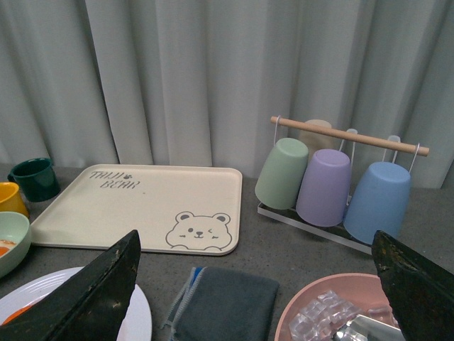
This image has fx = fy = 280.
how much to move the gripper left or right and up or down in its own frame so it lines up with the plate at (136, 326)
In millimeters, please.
Shift 121 mm to the left and 268 mm down.
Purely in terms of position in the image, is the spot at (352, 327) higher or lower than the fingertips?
In the image, the spot at (352, 327) appears lower than the fingertips.
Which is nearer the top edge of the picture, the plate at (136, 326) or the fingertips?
The fingertips are nearer the top of the picture than the plate at (136, 326).
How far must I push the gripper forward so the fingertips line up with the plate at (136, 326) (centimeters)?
Close to 13.0 cm.
